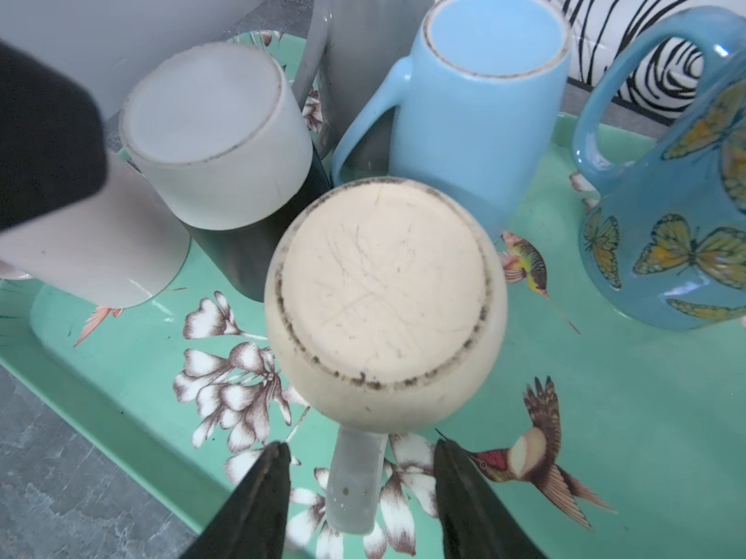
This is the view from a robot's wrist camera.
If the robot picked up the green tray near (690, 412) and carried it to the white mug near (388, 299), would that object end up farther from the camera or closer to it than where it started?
closer
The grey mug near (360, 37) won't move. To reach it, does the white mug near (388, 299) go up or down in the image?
up
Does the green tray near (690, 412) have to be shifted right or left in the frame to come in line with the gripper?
left
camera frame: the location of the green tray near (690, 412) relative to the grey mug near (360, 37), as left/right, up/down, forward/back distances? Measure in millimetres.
169 to the right; 179 down; 1 forward
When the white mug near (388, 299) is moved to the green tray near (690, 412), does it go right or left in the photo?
right
